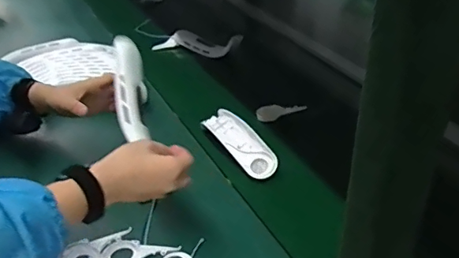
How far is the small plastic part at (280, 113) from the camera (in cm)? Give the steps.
Endpoints: (256, 118), (305, 106)
Physical size ≈ 9.7 cm
Size in the image = √((305 − 256)² + (118 − 106)²) = 50 px
Focal length ≈ 480 px
Depth = focal length × physical size / size in the image = 480 × 9.7 / 50 = 93.1 cm
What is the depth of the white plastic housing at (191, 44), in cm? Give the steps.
Endpoints: (155, 44), (231, 51)
Physical size ≈ 18.7 cm
Size in the image = √((231 − 155)² + (51 − 44)²) = 76 px
Depth = focal length × physical size / size in the image = 480 × 18.7 / 76 = 118.1 cm
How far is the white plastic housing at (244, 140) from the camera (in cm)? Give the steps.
Endpoints: (215, 114), (272, 176)
Physical size ≈ 14.2 cm
Size in the image = √((272 − 215)² + (176 − 114)²) = 84 px
Depth = focal length × physical size / size in the image = 480 × 14.2 / 84 = 81.1 cm
